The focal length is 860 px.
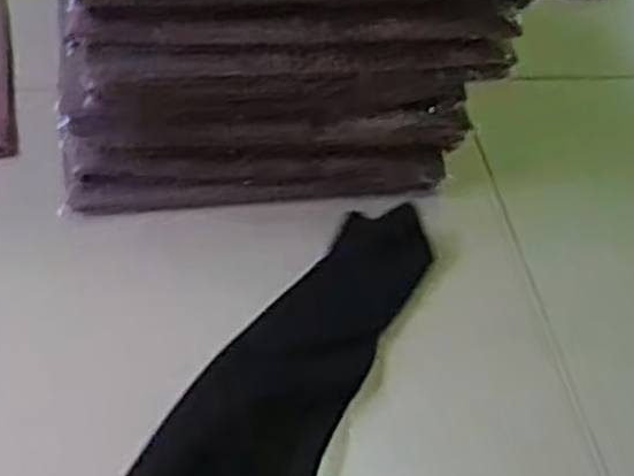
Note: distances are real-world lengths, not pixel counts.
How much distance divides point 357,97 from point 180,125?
0.120m

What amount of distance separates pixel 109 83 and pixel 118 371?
187 millimetres

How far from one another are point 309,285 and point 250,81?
0.138 m

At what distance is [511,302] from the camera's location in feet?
2.005

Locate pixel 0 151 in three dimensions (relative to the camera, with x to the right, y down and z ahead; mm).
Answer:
(-232, -62, 601)

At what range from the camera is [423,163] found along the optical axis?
648 mm

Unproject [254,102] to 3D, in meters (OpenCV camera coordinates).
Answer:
(-0.042, -0.090, 0.563)

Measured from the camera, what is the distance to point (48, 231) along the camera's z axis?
0.584m

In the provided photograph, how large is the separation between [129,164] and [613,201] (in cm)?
44.1

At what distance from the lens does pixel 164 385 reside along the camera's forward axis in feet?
1.870

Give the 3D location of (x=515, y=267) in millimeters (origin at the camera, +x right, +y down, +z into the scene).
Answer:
(136, 18, 639)

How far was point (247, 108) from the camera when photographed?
0.566 m

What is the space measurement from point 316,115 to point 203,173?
9.0cm

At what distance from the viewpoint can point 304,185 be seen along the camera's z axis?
0.640 metres

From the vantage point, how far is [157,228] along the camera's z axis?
607mm

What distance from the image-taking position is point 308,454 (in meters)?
0.521

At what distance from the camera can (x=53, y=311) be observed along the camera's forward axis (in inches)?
22.00
